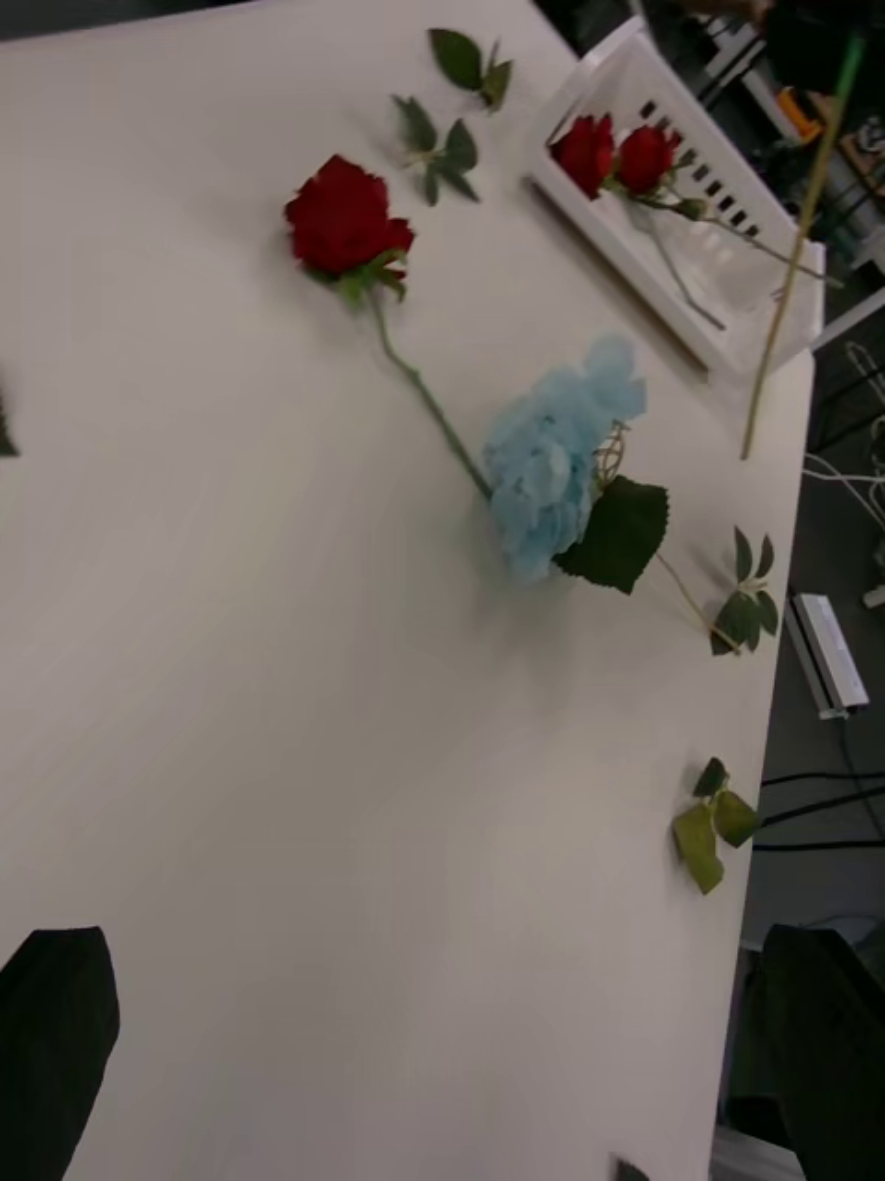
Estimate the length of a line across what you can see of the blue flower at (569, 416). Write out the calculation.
Real size ≈ 16.7 cm
Endpoints: (503, 551), (608, 338)
Size in pixels = sqrt((608 - 503)^2 + (551 - 338)^2) = 237 px
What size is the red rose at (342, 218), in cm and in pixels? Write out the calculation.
Real size ≈ 7.1 cm
Endpoints: (292, 247), (385, 195)
Size in pixels = sqrt((385 - 292)^2 + (247 - 195)^2) = 107 px
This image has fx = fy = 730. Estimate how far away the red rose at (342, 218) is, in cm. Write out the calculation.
Depth = focal length * real size / size in pixels = 730 * 7.1 / 107 = 48.4 cm
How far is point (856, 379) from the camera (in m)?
3.61
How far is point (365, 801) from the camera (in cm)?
37.2
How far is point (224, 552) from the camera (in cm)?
38.0
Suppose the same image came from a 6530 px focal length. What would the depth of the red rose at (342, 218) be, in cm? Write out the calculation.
Depth = focal length * real size / size in pixels = 6530 * 7.1 / 107 = 433.3 cm
